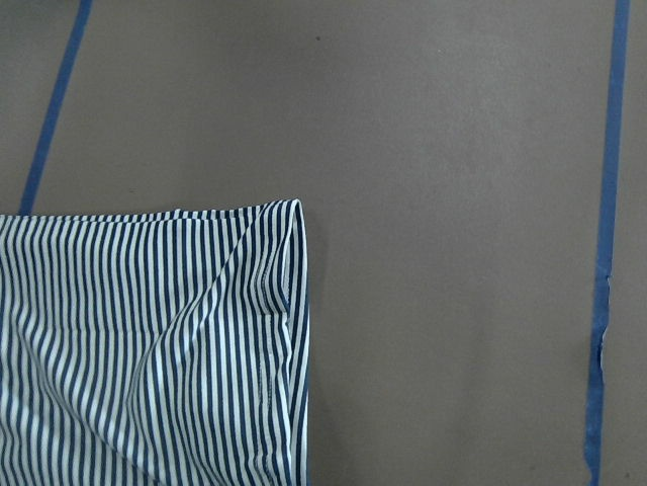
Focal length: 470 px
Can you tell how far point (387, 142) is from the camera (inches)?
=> 13.0
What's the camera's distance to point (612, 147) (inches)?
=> 12.6
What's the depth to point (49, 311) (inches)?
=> 12.4
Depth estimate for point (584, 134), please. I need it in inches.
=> 12.8
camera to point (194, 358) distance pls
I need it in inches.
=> 11.7
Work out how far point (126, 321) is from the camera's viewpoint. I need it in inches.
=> 12.2
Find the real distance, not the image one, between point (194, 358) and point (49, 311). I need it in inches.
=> 4.3
